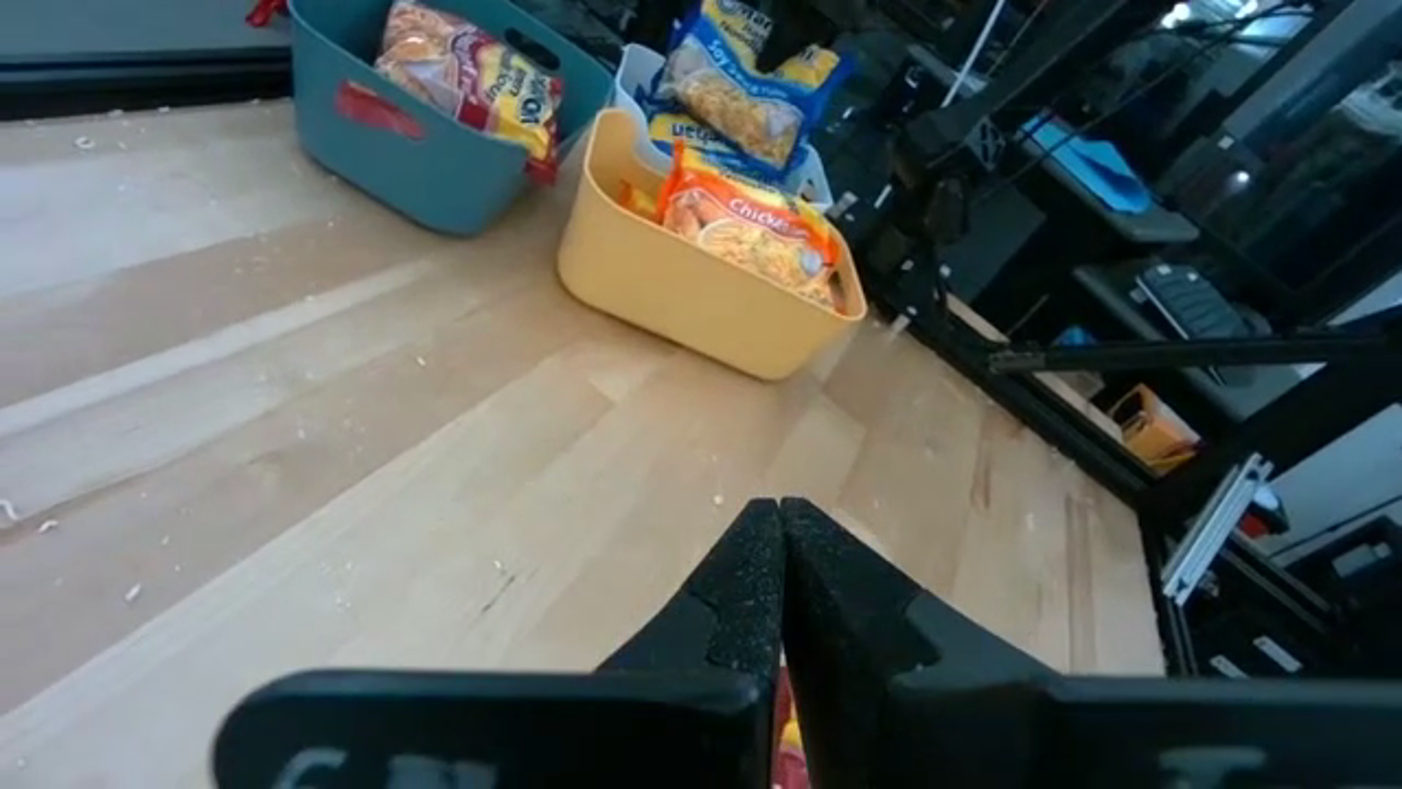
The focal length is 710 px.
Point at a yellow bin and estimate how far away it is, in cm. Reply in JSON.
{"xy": [636, 272], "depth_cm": 44.1}
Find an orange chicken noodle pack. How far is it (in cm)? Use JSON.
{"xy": [737, 218], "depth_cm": 46.4}
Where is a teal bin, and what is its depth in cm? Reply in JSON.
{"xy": [441, 172], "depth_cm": 40.1}
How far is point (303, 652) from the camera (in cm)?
24.6
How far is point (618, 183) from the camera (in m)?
0.529
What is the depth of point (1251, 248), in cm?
307.8
